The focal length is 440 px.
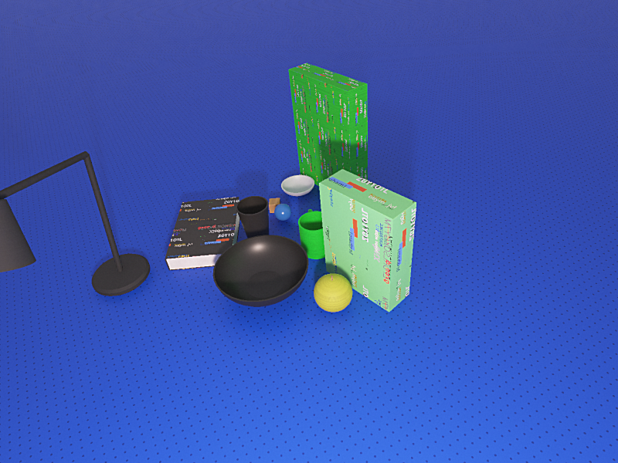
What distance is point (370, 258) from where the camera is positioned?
0.761m

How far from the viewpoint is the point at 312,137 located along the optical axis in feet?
3.473

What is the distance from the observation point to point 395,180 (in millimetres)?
1130

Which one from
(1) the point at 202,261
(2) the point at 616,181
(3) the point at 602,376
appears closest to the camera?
(3) the point at 602,376

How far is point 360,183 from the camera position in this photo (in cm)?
75.1

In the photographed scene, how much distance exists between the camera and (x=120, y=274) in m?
0.916

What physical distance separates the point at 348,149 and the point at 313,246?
231 mm

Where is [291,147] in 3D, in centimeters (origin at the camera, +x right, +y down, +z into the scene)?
(-5.1, -24.7, 131.0)

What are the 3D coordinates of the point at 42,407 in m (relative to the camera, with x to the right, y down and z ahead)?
(-0.427, 0.282, 0.713)

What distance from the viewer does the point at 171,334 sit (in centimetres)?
80.6

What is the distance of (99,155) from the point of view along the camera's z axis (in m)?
1.377

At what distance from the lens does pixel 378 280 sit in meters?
0.775

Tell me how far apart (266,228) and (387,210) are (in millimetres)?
356

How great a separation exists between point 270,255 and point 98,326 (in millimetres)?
352

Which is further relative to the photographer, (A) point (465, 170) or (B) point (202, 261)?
(A) point (465, 170)

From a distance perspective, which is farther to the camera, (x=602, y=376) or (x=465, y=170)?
(x=465, y=170)

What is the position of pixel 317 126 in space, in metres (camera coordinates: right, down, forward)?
(0.020, -0.241, 1.019)

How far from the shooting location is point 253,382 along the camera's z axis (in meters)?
0.715

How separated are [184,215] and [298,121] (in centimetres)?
35.2

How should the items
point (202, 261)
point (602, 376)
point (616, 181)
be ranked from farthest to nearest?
1. point (616, 181)
2. point (202, 261)
3. point (602, 376)

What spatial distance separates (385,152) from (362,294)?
540 mm

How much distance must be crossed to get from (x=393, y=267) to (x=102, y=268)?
23.97 inches
